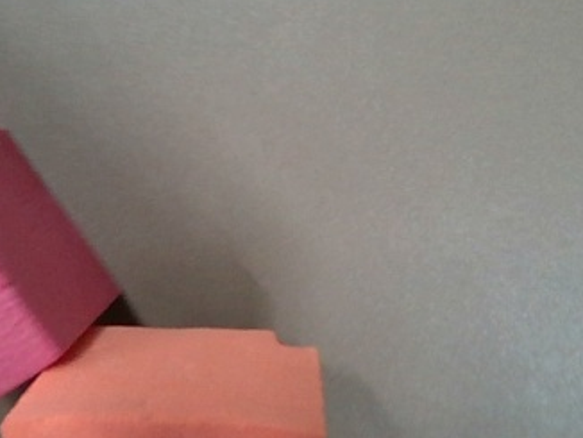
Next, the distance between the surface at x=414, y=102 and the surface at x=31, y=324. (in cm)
roughly 12 cm

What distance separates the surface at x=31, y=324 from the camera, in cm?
roughly 15 cm

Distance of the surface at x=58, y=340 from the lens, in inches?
roughly 6 in

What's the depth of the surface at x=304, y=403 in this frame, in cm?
roughly 13 cm

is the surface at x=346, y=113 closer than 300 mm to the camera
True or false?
true

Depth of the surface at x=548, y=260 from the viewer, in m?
roughly 0.20 m

